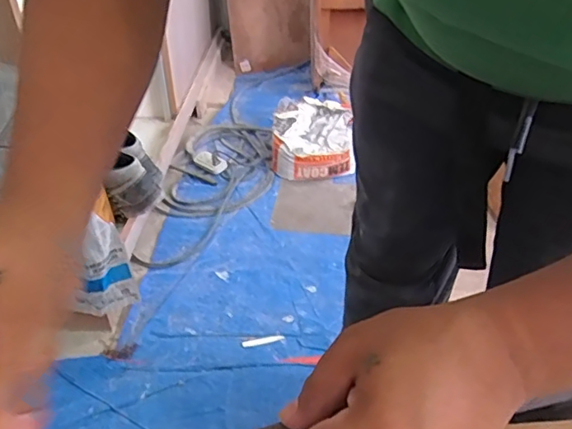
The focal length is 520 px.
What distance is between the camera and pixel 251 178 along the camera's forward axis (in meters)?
1.660

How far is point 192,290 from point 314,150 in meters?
0.602

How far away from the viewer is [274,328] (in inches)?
46.09

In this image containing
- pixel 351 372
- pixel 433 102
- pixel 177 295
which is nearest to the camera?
pixel 351 372

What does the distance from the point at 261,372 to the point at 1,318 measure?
2.915 ft

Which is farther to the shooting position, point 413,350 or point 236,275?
point 236,275

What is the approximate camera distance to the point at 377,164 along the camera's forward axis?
629 mm

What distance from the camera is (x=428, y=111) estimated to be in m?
0.540

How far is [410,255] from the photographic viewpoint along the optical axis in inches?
27.80

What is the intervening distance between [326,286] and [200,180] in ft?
1.880

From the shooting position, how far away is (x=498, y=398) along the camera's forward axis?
0.242 m

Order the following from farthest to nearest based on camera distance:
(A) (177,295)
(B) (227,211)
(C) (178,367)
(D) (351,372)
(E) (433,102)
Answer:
(B) (227,211) → (A) (177,295) → (C) (178,367) → (E) (433,102) → (D) (351,372)

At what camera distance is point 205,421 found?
39.06 inches

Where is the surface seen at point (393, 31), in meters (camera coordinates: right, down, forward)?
(0.111, -0.189, 0.539)

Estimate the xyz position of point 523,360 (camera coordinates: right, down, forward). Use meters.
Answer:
(0.111, 0.068, 0.244)

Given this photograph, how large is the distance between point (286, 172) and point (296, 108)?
213 millimetres

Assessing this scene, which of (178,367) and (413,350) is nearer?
(413,350)

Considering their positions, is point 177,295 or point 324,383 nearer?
point 324,383

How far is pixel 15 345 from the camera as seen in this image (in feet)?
0.764

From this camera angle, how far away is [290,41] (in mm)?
2343

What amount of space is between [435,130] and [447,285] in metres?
0.315

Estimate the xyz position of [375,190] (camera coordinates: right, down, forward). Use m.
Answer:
(0.112, -0.029, 0.654)

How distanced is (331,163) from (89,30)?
1310 mm
